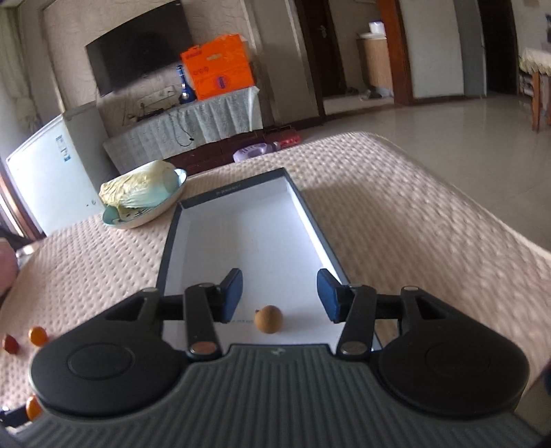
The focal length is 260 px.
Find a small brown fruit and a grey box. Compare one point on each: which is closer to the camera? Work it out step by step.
Small brown fruit: pixel (269, 318), depth ~ 19.5 cm
Grey box: pixel (168, 251), depth ~ 28.3 cm
Compare the depths: 19.5 < 28.3
Closer: small brown fruit
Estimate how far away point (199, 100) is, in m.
1.578
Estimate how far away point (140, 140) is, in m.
1.603
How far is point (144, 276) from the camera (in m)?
0.307
